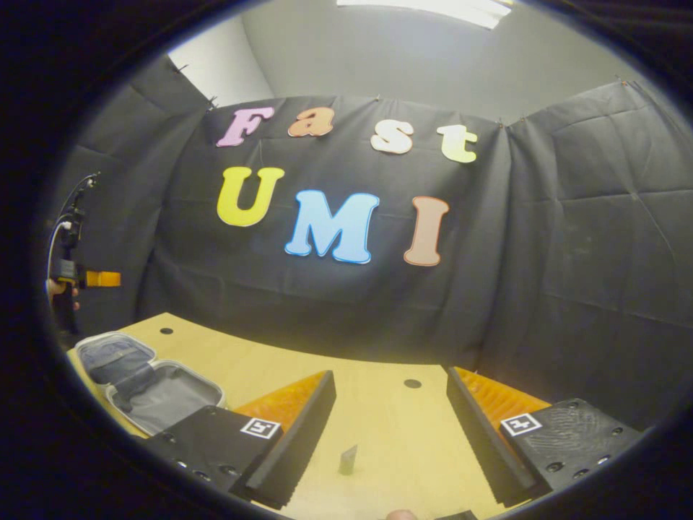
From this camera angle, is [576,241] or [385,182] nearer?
[576,241]

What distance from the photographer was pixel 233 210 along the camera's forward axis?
90.7cm

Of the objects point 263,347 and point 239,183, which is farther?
point 239,183

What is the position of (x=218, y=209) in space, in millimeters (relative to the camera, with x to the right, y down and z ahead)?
(-596, -255, 912)

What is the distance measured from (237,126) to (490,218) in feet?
4.52

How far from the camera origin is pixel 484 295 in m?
0.80

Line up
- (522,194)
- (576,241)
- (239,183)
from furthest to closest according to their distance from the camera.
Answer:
(239,183) → (522,194) → (576,241)

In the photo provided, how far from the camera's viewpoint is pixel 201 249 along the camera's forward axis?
90.2cm

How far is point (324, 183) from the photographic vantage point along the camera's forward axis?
0.88 m

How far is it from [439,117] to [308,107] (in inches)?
26.50

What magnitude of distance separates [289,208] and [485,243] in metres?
0.81

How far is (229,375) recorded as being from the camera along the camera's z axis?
500 mm

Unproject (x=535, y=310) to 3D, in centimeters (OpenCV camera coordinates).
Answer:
(63.4, 19.5, 56.8)

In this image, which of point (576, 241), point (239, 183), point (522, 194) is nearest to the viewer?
point (576, 241)

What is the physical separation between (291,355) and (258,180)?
805 mm

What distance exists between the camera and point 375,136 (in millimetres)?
889

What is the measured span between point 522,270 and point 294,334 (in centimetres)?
92.9

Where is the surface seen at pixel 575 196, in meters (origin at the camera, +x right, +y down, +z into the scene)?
(0.774, -0.270, 0.467)

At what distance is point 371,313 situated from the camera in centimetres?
83.6

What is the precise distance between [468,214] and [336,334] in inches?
29.91

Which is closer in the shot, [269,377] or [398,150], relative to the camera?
[269,377]

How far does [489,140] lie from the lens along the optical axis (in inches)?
33.69

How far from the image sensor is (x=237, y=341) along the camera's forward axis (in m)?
0.70
